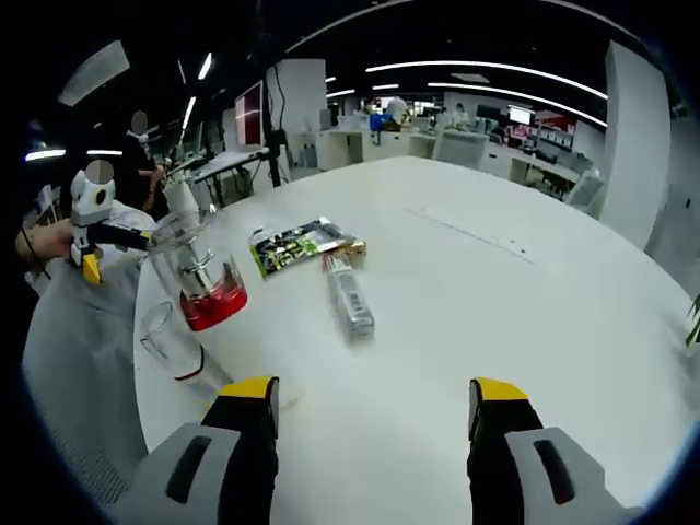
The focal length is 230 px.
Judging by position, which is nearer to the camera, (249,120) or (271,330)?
(271,330)

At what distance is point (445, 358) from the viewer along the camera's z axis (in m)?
0.205

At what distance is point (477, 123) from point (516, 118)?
1072 millimetres

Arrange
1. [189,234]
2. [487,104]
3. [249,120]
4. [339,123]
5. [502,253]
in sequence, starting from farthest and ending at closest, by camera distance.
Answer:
1. [487,104]
2. [339,123]
3. [249,120]
4. [502,253]
5. [189,234]

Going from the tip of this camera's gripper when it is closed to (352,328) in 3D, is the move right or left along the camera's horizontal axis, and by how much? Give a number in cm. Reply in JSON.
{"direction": "left", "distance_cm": 2.2}

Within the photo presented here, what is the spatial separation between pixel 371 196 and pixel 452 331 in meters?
0.420

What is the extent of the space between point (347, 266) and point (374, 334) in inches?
3.66

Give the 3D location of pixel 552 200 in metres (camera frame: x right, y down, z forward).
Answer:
(0.707, -0.267, 0.618)

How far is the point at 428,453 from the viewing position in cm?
13.4

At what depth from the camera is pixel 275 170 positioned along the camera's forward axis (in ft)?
2.724

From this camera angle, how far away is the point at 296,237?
15.44 inches

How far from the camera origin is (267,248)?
1.221 ft

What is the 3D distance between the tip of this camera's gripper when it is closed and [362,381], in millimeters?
78

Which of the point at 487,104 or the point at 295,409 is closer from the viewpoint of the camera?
the point at 295,409

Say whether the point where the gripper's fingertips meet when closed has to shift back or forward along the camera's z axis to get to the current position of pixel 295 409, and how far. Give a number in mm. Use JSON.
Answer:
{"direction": "forward", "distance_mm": 40}

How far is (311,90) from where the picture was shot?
3.631 metres

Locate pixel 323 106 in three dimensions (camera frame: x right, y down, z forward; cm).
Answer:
(-88.3, -353.5, 394.7)

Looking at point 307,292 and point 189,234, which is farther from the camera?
point 307,292

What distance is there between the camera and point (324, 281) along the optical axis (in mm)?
304

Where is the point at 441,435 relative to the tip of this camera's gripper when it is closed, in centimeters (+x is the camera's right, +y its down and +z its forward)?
(5.1, 7.8, 1.7)

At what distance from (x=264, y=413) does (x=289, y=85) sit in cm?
518.8

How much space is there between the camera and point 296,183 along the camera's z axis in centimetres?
70.5

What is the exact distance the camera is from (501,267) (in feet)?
1.032

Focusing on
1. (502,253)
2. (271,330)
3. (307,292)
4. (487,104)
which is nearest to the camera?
(271,330)

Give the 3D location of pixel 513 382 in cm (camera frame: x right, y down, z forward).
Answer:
(14.6, 10.8, 17.2)

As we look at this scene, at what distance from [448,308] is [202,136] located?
5.617ft

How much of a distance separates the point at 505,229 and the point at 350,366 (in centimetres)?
41.8
